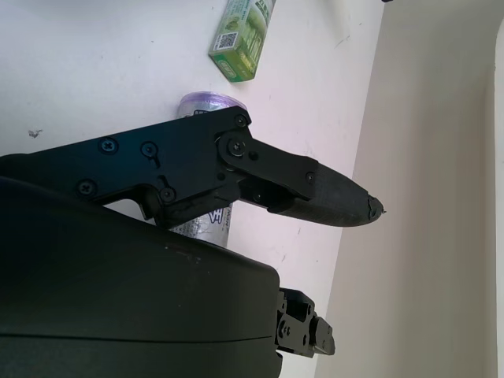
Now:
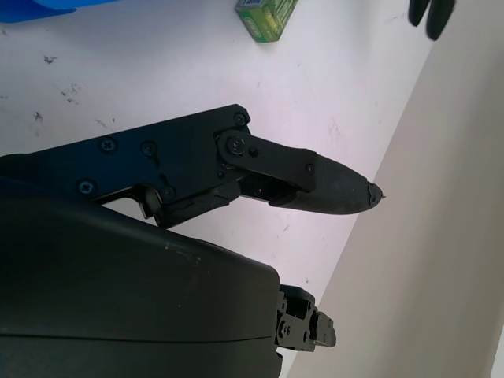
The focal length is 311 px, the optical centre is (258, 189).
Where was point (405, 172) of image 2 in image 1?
[378, 181]
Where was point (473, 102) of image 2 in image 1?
[423, 108]
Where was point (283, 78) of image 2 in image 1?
[259, 113]
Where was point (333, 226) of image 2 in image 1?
[323, 247]
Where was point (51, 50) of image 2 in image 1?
[32, 123]
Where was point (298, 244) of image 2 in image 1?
[295, 273]
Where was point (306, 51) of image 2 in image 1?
[275, 84]
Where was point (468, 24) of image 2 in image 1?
[402, 40]
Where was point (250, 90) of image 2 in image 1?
hidden
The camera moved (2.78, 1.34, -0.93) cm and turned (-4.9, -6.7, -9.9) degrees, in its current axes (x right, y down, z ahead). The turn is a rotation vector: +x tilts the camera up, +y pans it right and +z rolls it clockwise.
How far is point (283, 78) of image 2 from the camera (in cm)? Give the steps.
Match in image 1: (259, 113)
Lens distortion: small
Without the rotation = (259, 113) rotated by (4.9, 6.7, 9.9) degrees = (312, 88)
Disparity in x = 312 - 283 = 29 px
Pixels from centre = 312 - 258 = 54 px
Depth = (focal length * move right - pixels from centre * move ahead) / disparity = (311 * 2.78 - 54 * (-0.93)) / 29 = (864.58 - (-50.22)) / 29 = 914.8 / 29 = 31.5 cm
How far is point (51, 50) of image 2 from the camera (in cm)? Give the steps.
Match in image 1: (32, 123)
Lens distortion: small
Without the rotation = (32, 123) rotated by (4.9, 6.7, 9.9) degrees = (94, 67)
Disparity in x = 94 - 51 = 43 px
Pixels from centre = 94 - 258 = -164 px
Depth = (focal length * move right - pixels from centre * move ahead) / disparity = (311 * 2.78 - (-164) * (-0.93)) / 43 = (864.58 - 152.52) / 43 = 712.06 / 43 = 16.6 cm
